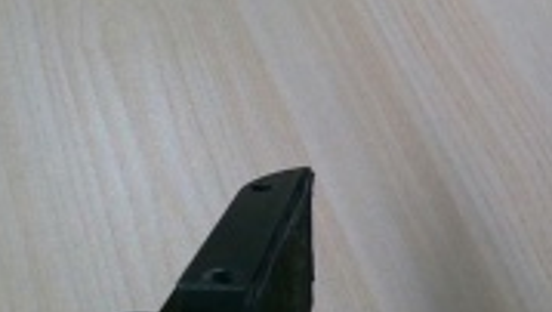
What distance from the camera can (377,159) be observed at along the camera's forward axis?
0.168 metres

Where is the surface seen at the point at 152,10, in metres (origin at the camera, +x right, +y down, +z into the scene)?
(-0.034, -0.041, 0.201)

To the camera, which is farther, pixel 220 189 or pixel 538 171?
pixel 220 189

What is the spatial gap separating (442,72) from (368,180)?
34mm

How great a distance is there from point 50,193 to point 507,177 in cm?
12.0

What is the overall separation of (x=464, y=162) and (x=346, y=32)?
4.8 centimetres

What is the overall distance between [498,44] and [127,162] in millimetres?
103

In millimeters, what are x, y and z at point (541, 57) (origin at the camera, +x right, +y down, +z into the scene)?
(68, -26, 164)

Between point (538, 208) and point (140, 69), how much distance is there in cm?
11.4

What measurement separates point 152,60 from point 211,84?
0.064 feet

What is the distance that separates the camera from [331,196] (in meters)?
0.169

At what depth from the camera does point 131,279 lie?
0.177 meters

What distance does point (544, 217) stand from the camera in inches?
5.98

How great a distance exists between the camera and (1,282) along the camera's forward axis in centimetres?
18.7

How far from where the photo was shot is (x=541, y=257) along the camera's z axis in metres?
0.149

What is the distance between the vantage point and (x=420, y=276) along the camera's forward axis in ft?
0.512

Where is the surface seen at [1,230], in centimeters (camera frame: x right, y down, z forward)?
(-7.1, 2.0, 19.2)

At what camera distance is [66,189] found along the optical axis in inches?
7.50

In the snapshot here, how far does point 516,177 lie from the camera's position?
6.16 inches
